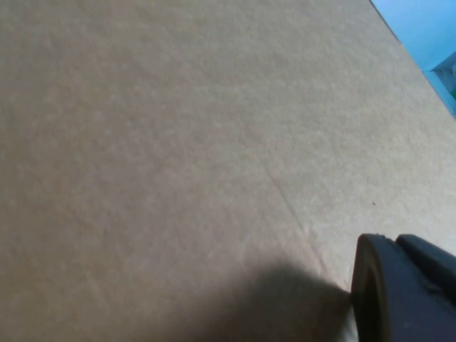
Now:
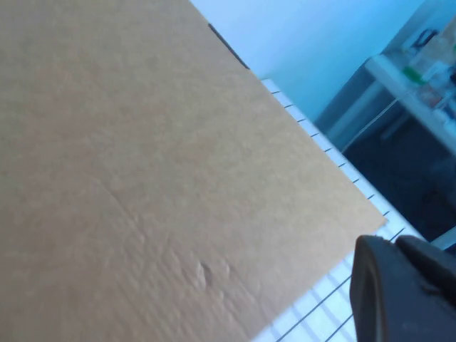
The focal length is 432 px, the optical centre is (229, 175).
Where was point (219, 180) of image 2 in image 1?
[389, 183]
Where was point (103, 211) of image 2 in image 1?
[263, 205]
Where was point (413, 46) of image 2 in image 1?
out of view
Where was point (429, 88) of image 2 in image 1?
out of view
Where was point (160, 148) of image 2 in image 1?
[322, 123]
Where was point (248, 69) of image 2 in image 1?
[400, 43]
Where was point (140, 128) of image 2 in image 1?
[298, 90]
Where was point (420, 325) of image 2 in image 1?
on the gripper
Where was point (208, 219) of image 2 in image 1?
hidden
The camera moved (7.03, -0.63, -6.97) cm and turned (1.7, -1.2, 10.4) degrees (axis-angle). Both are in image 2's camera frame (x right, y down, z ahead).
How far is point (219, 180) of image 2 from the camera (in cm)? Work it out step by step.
Same point in image 1: (389, 183)
Lens distortion: small
With the camera's turn undone = (389, 183) rotated by (-1.7, 1.2, -10.4) degrees = (399, 166)
Parallax in x = 399 − 219 = 180 px
Pixels from centre = 399 − 229 = 170 px
Depth = (focal length × move right − pixels from centre × move ahead) ÷ parallax = (432 × 7.03 − 170 × (-6.97)) ÷ 180 = (3036.96 − (-1184.9)) ÷ 180 = 4221.86 ÷ 180 = 23.5 cm
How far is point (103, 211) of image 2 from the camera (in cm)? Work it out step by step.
Same point in image 1: (263, 205)
Lens distortion: small
With the camera's turn undone = (263, 205) rotated by (-1.7, 1.2, -10.4) degrees = (278, 210)
Parallax in x = 278 − 103 = 175 px
Pixels from centre = 278 − 229 = 49 px
Depth = (focal length × move right − pixels from centre × move ahead) ÷ parallax = (432 × 7.03 − 49 × (-6.97)) ÷ 175 = (3036.96 − (-341.53)) ÷ 175 = 3378.49 ÷ 175 = 19.3 cm
